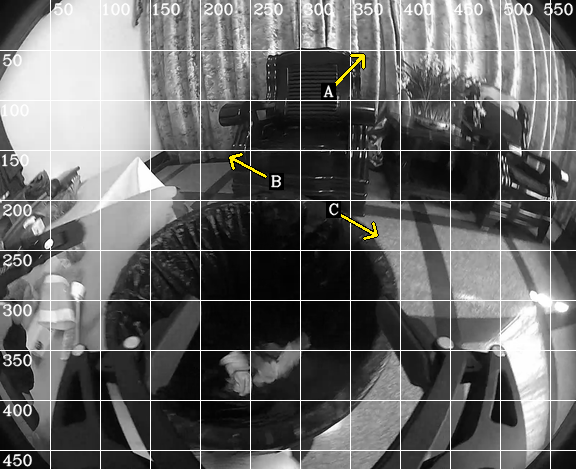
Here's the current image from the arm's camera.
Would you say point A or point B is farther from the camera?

point B

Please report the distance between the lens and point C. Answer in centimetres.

104.0

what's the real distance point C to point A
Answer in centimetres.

138.2

